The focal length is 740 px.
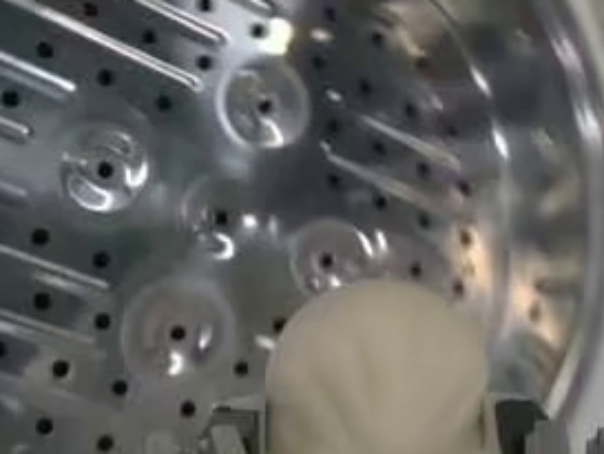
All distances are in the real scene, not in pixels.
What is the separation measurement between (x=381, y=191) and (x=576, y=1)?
11.6 cm

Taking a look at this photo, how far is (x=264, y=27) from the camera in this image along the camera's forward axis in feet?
1.06

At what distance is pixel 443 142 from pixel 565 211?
2.71 inches

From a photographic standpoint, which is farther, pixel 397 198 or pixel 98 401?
pixel 397 198

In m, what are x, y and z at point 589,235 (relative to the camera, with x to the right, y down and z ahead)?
(0.120, 0.004, 0.298)

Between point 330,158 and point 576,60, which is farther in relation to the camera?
point 330,158

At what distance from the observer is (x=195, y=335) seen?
0.32m

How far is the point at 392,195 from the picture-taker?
1.127 feet

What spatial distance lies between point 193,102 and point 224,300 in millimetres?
85

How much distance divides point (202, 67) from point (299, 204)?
2.85 inches

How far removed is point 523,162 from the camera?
1.106ft

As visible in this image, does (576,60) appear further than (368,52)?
No

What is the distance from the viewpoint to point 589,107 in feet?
0.96

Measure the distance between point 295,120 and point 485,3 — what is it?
0.320ft

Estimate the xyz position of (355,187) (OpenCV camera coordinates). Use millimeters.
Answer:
(25, -18, 338)

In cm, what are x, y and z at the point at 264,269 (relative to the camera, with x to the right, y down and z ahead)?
(-1.6, 1.9, 32.5)

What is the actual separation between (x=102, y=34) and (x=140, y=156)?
0.167 ft

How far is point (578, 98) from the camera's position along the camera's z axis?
0.29m

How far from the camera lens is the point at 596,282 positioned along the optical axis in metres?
0.29

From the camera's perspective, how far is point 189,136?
31.5 centimetres

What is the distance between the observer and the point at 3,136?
0.29 meters
